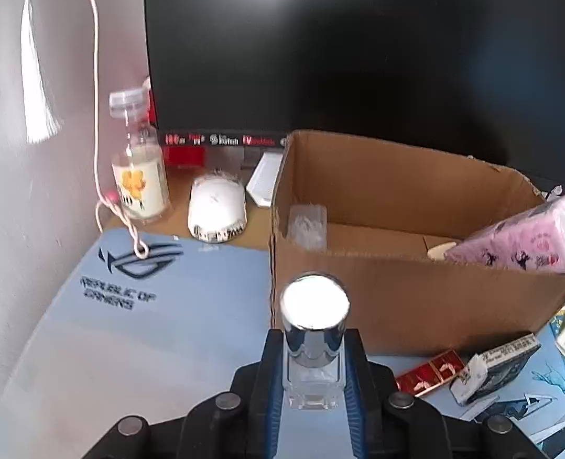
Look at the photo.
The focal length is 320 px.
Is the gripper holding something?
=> Yes, the gripper is holding a small clear container with a shiny silver cap.
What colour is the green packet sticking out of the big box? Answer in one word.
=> Pink.
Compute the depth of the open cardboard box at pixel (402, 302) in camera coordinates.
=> 0.174 metres
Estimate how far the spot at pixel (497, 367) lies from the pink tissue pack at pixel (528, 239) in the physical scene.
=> 0.086 metres
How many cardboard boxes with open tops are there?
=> There is one open-topped cardboard box.
